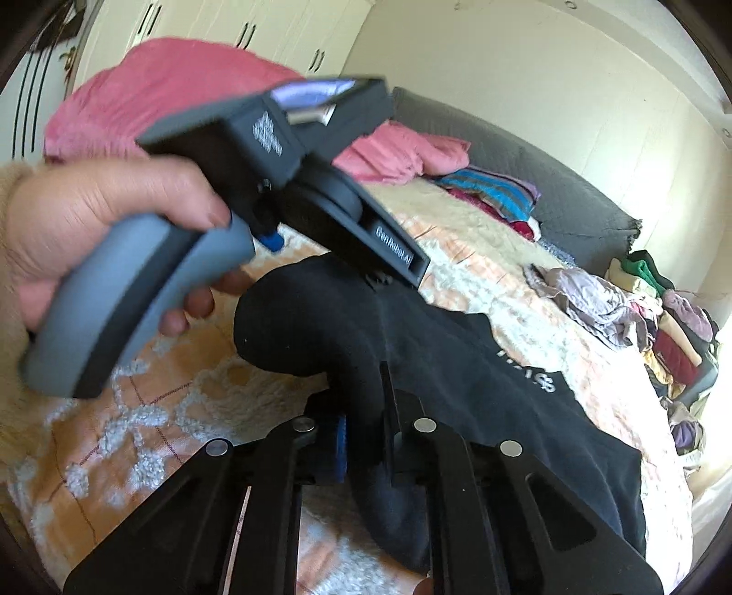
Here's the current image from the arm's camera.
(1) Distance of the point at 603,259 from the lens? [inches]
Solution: 55.1 inches.
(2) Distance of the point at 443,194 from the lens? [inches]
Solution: 51.6 inches.
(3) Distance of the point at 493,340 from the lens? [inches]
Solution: 10.7 inches.
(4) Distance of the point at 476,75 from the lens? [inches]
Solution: 62.8 inches.
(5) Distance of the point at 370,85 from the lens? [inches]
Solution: 4.7 inches.
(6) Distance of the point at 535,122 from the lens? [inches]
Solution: 60.3 inches.
